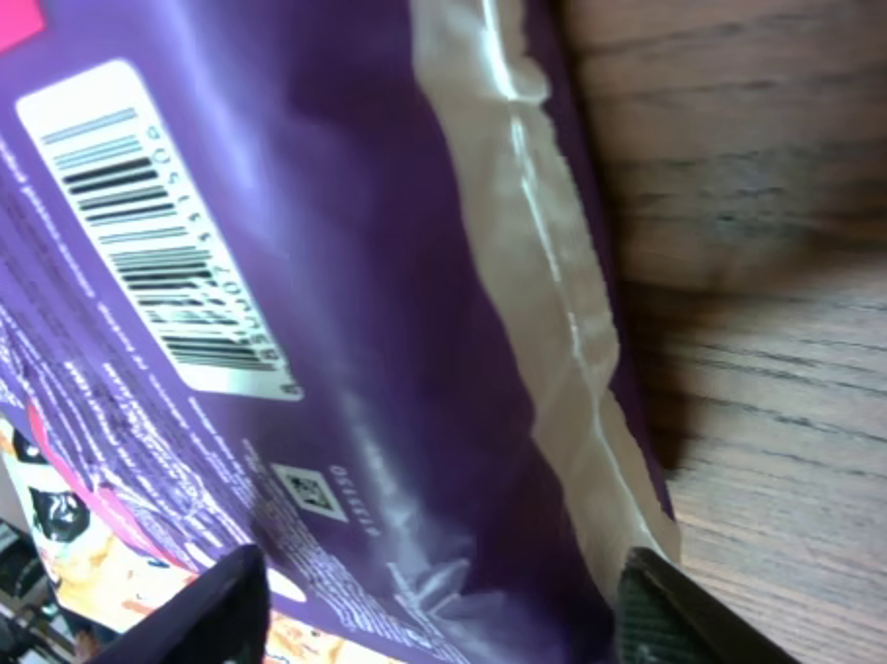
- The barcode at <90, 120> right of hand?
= no
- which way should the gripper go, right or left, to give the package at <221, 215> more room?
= right
